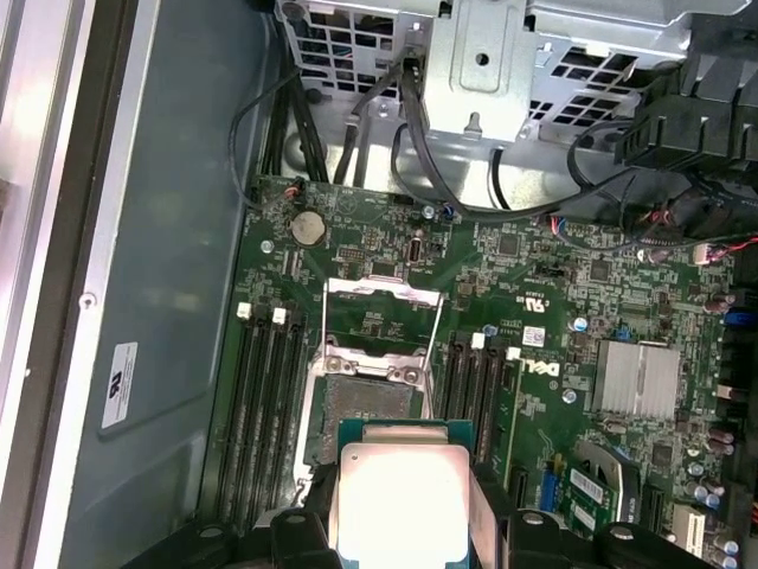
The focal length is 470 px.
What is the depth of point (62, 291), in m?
0.13
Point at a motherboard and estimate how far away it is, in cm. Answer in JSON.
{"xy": [377, 305], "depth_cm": 28.6}
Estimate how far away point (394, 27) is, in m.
0.23
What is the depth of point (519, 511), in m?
0.11
